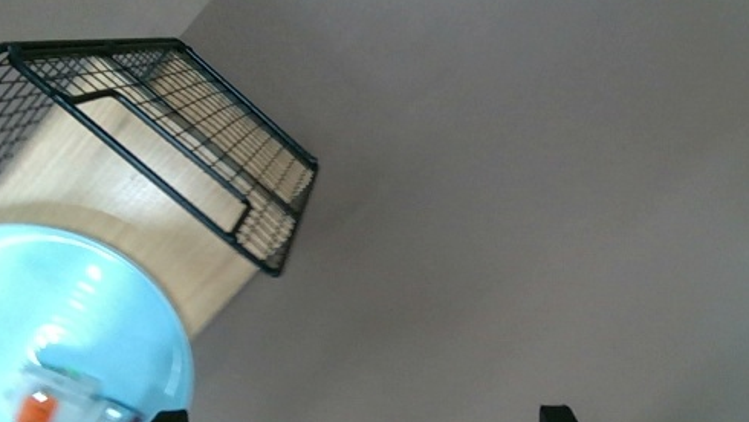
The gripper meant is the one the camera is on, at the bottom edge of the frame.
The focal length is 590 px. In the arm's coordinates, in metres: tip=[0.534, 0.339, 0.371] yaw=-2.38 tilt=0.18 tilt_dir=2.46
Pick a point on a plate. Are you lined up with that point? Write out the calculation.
Plate: pixel (8, 297)
Spot straight below the gripper: (377, 146)
Offset right in the image ≈ -0.230 m
Offset up in the image ≈ -0.054 m
Image right, in the arm's axes = (cos(yaw), sin(yaw)) = (cos(-2.38), sin(-2.38)) = (-0.724, -0.690)
Image up, in the arm's axes = (-sin(yaw), cos(yaw)) = (0.690, -0.724)
Move = offset right × image right + offset up × image up = -0.230 × (-0.724, -0.690) + (-0.054) × (0.690, -0.724) = (0.129, 0.198) m
Goal = tip + move = (0.534, 0.339) + (0.129, 0.198) = (0.663, 0.537) m
Length of the move = √(0.129² + 0.198²) = 0.236 m
Lined up (within 0.02 m)? 0.236 ≥ 0.02, so no
